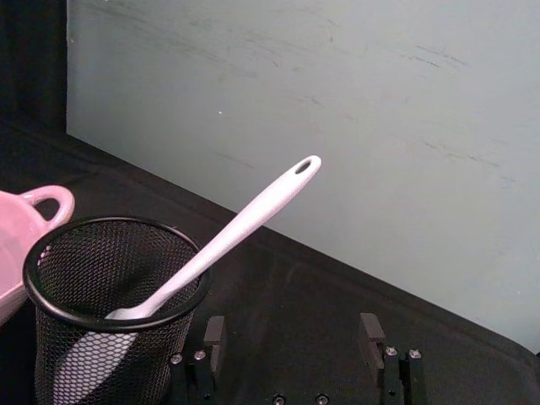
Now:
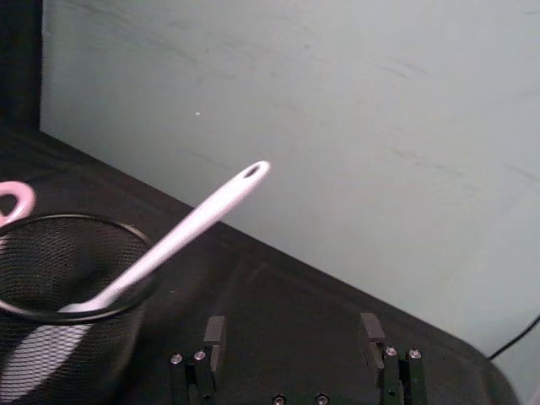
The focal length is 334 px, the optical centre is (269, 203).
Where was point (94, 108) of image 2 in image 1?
[117, 111]
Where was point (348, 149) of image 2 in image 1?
[375, 143]
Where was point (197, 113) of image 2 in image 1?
[220, 112]
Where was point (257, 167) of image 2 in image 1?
[309, 162]
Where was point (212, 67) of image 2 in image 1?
[234, 65]
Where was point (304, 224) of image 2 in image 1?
[330, 221]
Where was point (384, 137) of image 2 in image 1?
[413, 129]
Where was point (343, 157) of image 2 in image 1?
[371, 151]
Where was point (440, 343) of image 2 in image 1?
[487, 343]
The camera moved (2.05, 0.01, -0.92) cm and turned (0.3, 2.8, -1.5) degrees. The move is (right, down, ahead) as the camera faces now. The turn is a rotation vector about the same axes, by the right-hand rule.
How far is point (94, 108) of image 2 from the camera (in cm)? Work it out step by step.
Match in image 1: (117, 111)
Lens distortion: small
Corrected for the turn = (117, 111) rotated by (-0.3, -2.8, 1.5) degrees = (100, 106)
Shift in x = 100 - 94 = 6 px, too small to triangulate
Estimated depth: about 81.8 cm
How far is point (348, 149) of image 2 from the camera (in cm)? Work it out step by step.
Match in image 1: (375, 143)
Lens distortion: small
Corrected for the turn = (375, 143) rotated by (-0.3, -2.8, 1.5) degrees = (359, 148)
Shift in x = 359 - 348 = 11 px
Pixels from centre = 359 - 269 = 90 px
Depth = (focal length * move right - pixels from centre * move ahead) / shift = (334 * 2.05 - 90 * (-0.92)) / 11 = (684.7 - (-82.8)) / 11 = 767.5 / 11 = 69.8 cm
